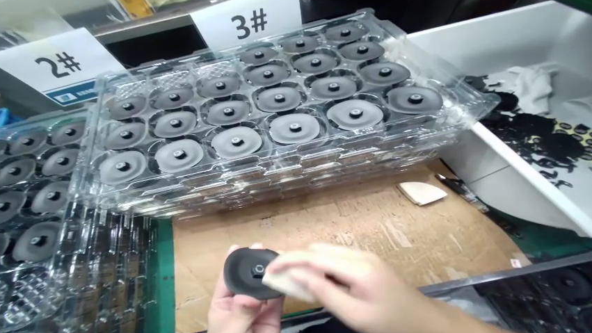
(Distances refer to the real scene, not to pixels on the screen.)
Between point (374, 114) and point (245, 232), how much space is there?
300 millimetres

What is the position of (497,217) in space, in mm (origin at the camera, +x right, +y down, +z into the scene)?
(296, 101, 342)

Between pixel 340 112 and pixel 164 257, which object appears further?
pixel 164 257

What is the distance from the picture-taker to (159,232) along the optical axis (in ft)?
1.16

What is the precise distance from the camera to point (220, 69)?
1.249 ft

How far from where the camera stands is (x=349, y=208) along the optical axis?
1.192ft

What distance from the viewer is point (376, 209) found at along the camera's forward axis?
36.1 cm

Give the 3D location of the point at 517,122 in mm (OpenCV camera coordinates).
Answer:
(393, -102, 433)

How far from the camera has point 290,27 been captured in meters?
0.49

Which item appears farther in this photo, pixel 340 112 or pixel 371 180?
pixel 371 180

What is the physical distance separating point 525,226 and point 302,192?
322 mm

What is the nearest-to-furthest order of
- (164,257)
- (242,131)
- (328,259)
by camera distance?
(328,259) → (242,131) → (164,257)

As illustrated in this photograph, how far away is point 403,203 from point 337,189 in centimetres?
10.7

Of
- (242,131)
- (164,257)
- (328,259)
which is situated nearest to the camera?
(328,259)

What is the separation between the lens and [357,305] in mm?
137

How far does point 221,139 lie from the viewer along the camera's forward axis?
0.27 meters

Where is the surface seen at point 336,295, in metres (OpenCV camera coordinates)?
(0.028, 0.119, 0.144)

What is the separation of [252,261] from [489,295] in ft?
2.05

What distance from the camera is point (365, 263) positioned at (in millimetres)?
152

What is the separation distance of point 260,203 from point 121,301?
251 millimetres

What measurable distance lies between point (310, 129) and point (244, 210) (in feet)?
0.72

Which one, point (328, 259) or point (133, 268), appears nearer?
point (328, 259)

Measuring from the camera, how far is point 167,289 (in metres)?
0.30
